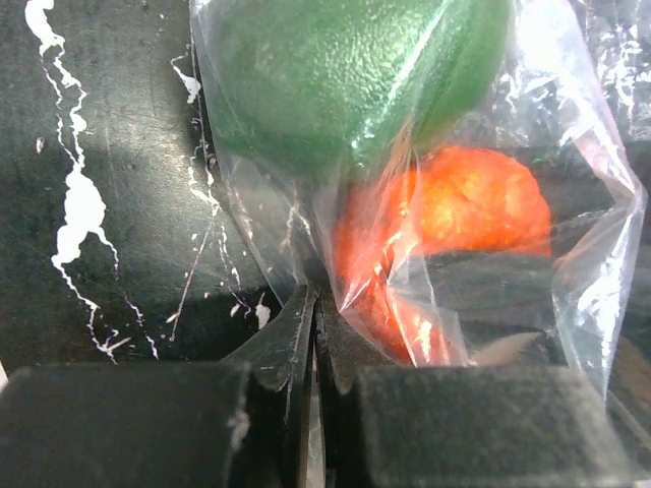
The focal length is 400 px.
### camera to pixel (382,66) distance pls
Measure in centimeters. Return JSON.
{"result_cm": 12.8}

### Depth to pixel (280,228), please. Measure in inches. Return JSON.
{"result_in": 5.7}

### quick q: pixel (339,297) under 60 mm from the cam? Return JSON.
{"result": false}

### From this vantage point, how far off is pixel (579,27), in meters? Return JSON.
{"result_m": 0.205}

